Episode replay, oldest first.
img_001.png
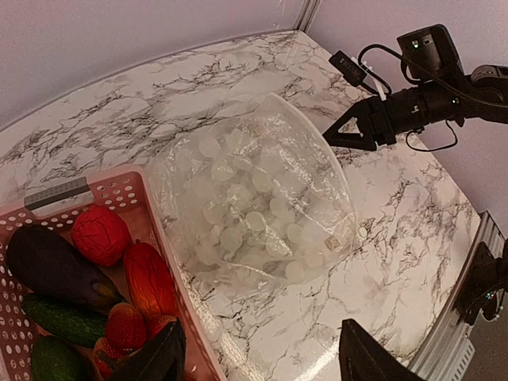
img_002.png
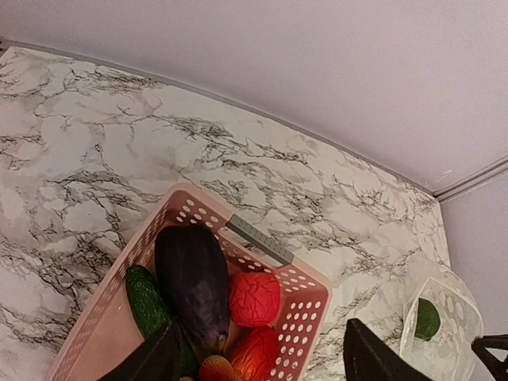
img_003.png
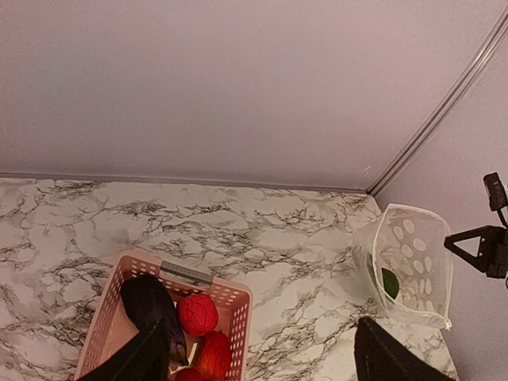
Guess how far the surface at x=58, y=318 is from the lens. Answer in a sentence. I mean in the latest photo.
It's roughly 30.9 cm from the lens.
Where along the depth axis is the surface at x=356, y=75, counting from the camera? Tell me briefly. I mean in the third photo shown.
Roughly 51.2 cm.
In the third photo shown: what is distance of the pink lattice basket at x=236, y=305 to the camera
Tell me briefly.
41.8 cm or so.
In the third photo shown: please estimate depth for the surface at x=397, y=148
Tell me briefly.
Maybe 76.0 cm.
